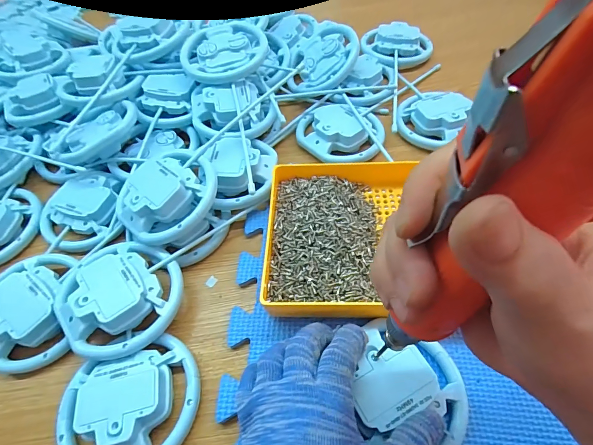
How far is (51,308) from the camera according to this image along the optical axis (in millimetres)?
295

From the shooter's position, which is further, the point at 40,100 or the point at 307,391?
the point at 40,100

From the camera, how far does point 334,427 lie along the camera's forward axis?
0.194m

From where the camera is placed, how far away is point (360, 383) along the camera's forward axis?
0.238 metres

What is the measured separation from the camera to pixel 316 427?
19.3 centimetres

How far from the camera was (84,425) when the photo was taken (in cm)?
24.0

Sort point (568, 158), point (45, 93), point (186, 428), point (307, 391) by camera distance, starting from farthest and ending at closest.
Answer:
point (45, 93) > point (186, 428) > point (307, 391) > point (568, 158)

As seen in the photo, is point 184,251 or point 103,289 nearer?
point 103,289

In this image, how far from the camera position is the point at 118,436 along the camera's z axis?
0.773ft

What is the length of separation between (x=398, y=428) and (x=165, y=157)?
307 millimetres

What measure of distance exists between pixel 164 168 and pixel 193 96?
0.461ft

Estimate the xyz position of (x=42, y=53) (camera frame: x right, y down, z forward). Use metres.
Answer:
(-0.376, -0.250, 0.516)

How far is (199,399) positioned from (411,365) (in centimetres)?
16.1

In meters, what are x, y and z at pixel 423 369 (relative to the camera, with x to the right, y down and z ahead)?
(0.086, 0.100, 0.238)

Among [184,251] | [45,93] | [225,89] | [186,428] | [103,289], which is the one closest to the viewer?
[186,428]

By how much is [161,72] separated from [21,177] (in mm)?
216

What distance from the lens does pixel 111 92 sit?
42.4cm

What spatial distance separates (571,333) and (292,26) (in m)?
0.530

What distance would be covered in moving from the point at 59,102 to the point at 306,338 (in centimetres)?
44.8

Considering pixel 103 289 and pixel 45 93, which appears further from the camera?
pixel 45 93

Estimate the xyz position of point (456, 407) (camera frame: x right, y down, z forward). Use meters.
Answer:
(0.111, 0.128, 0.241)

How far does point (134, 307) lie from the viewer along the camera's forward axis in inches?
11.07

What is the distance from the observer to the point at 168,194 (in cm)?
31.8
